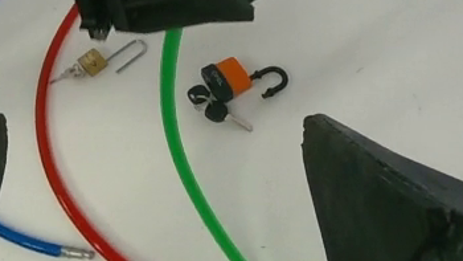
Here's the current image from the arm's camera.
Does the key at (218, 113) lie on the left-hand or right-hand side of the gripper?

right

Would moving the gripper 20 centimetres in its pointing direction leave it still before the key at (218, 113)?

Yes.

